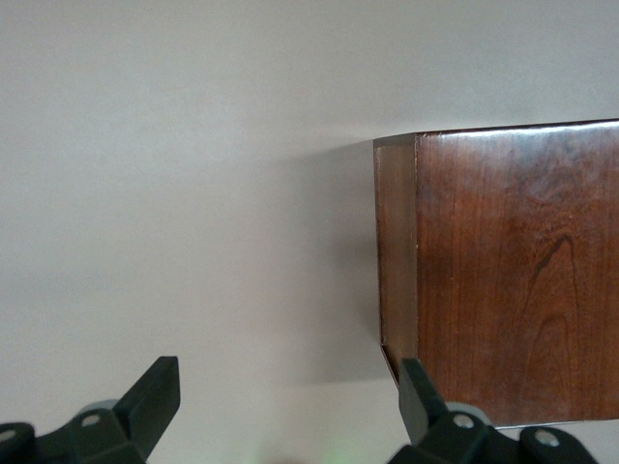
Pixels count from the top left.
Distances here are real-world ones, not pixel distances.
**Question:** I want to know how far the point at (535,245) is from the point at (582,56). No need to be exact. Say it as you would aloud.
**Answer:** thirty-six centimetres

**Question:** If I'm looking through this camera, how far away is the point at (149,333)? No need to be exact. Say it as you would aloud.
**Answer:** sixty-two centimetres

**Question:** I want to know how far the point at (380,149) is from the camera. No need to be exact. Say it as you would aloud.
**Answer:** fifty-four centimetres

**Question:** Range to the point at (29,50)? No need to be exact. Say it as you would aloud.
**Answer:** fifty-three centimetres

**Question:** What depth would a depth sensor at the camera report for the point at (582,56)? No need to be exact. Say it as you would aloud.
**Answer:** fifty-five centimetres

